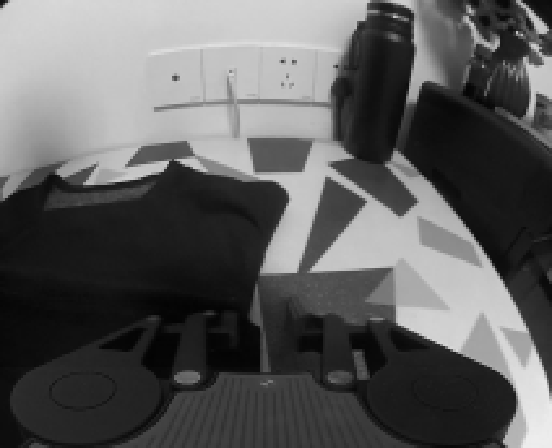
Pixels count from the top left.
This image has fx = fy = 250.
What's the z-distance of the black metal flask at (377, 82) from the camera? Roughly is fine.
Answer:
27 cm
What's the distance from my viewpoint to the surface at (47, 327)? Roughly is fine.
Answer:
12 cm
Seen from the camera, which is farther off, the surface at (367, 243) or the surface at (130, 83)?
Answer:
The surface at (130, 83)
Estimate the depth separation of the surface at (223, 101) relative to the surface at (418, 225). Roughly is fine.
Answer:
11 cm
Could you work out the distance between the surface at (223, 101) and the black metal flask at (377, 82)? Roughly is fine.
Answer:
22 cm
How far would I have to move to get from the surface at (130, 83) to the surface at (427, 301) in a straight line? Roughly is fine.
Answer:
46 cm
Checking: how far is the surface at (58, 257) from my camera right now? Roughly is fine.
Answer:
16 cm
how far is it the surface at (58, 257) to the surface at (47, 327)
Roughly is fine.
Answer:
6 cm
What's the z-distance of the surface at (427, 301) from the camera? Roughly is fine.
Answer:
18 cm
